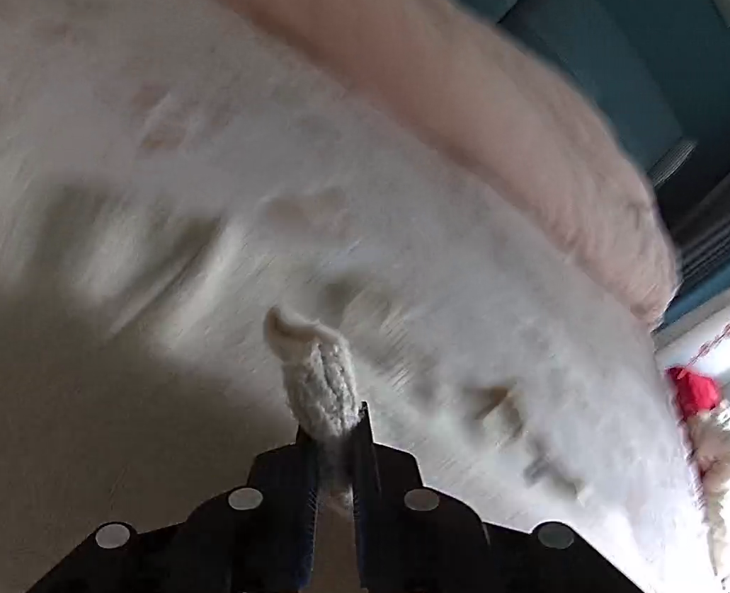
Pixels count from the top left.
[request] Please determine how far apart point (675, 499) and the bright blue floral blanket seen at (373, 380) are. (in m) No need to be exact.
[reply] This image doesn't seem to have a bright blue floral blanket in it.
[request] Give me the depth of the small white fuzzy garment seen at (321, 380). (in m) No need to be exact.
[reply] 0.11m
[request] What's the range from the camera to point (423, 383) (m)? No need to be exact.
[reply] 0.29m
